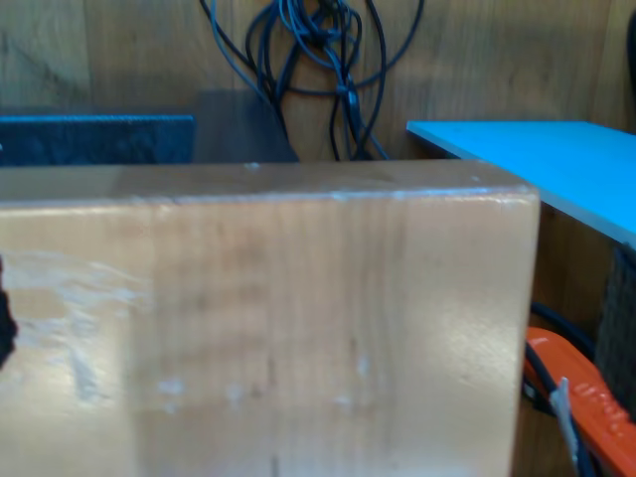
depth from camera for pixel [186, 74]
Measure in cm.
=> 43.5 cm or so.
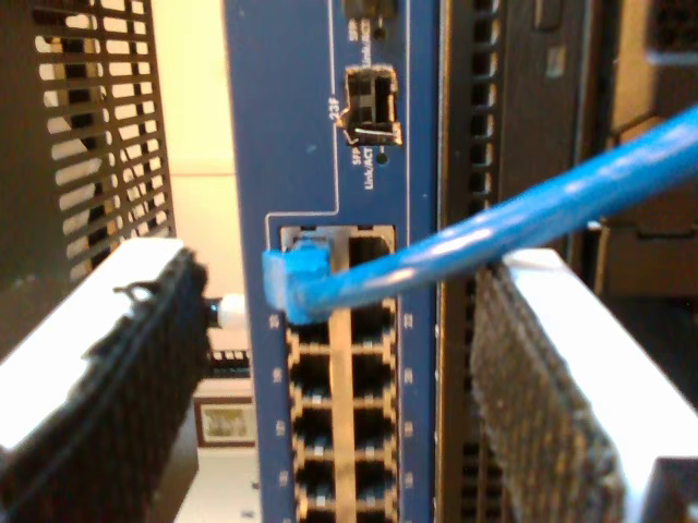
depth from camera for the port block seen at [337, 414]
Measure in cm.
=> 16.3 cm or so.
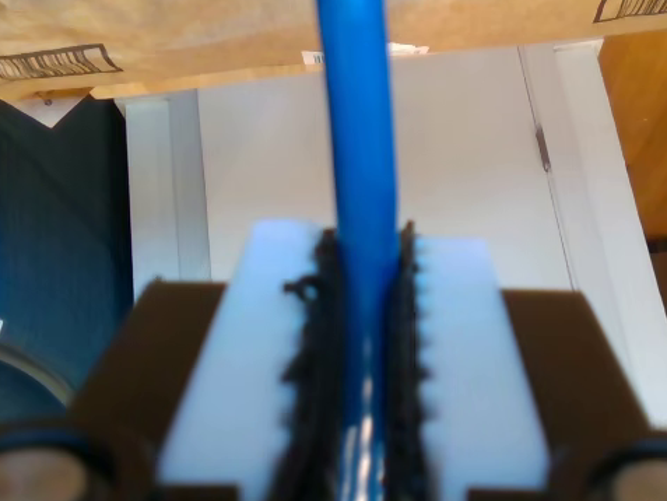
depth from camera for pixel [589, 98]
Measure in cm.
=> 130.5 cm or so.
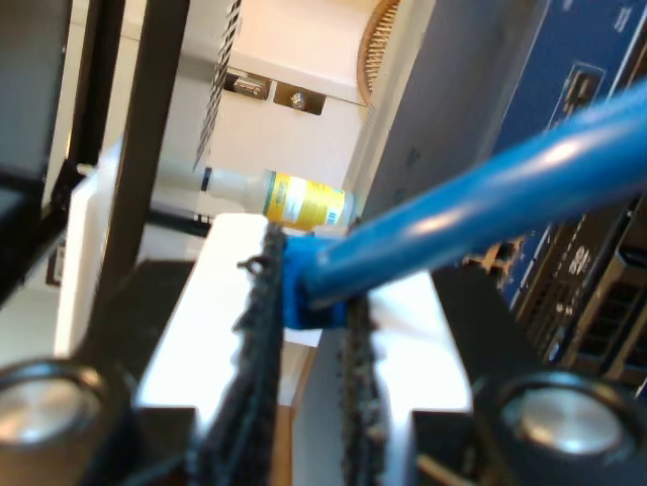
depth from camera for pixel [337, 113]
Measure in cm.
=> 360.6 cm or so.
